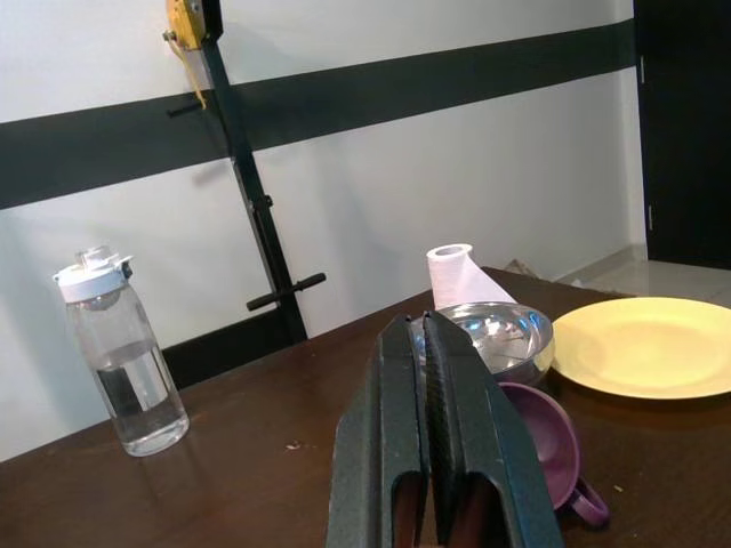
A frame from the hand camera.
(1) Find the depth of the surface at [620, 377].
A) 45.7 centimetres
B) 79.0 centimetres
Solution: A
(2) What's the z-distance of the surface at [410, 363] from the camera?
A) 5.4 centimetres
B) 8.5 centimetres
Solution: B
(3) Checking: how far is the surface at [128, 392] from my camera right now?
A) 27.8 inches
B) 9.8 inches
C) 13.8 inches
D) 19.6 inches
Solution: D
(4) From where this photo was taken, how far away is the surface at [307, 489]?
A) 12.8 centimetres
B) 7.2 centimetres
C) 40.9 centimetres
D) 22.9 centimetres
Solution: C
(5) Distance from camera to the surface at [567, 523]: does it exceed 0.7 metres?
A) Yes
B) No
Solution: B
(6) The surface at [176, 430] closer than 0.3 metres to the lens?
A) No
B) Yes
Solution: A
